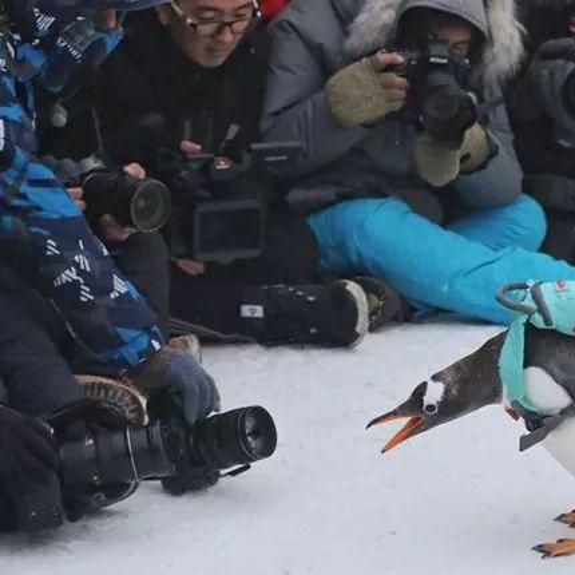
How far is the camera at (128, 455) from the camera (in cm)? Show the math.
Edge pixels: (0, 470), (273, 453)
Physical size ≈ 33.4 cm
Size in pixels = sqrt((273 - 0)^2 + (470 - 453)^2) = 274 px
Focal length ≈ 3370 px
Distance from the camera = focal length * physical size / size in pixels = 3370 * 33.4 / 274 = 410.8 cm
